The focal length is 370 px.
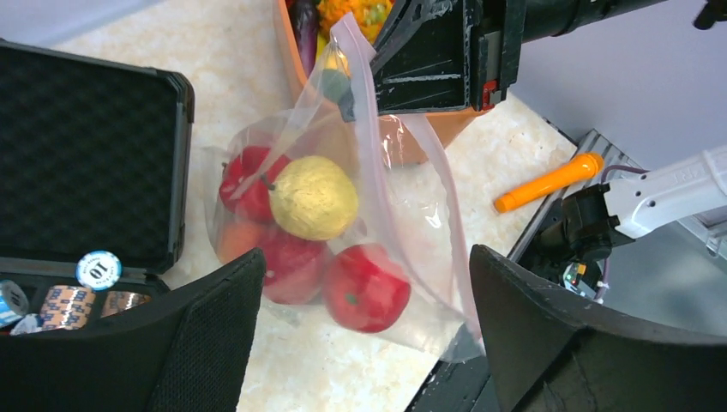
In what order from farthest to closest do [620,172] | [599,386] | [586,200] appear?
[620,172] → [586,200] → [599,386]

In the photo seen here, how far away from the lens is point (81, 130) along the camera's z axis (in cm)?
36.7

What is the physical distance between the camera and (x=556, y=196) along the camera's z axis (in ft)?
2.123

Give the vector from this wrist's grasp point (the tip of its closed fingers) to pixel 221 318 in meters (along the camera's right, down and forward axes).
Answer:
(-0.041, 0.012, -0.046)

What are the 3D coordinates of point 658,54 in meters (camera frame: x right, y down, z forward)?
(0.478, -0.251, 0.605)

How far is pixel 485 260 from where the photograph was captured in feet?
0.446

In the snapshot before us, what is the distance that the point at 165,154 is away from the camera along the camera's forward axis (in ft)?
1.262

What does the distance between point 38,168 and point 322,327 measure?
0.349 m

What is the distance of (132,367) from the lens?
0.217ft

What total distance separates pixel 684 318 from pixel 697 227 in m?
0.193

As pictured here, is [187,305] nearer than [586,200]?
Yes

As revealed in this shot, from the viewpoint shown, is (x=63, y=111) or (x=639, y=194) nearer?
(x=63, y=111)

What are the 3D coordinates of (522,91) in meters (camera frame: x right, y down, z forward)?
(0.332, -0.249, 0.800)

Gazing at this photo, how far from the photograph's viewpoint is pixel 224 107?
564mm

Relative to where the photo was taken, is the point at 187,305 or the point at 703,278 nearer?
the point at 187,305

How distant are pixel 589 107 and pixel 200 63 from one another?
2.373ft

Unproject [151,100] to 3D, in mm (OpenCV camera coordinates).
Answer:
(-219, -106, 369)

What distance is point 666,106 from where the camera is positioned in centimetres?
64.4

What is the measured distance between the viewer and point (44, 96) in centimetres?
35.3

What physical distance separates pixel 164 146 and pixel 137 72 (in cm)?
7.4

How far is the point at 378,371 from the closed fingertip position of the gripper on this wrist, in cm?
36.6

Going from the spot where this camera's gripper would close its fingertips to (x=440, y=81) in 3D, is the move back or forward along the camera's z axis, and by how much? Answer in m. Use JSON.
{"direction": "forward", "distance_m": 0.074}

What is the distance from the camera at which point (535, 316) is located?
0.301ft

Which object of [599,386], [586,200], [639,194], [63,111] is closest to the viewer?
[599,386]

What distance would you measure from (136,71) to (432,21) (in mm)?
294

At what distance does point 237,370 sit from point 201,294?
3.9 centimetres

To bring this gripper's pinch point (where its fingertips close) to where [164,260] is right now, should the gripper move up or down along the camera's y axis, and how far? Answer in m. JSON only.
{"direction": "down", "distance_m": 0.039}
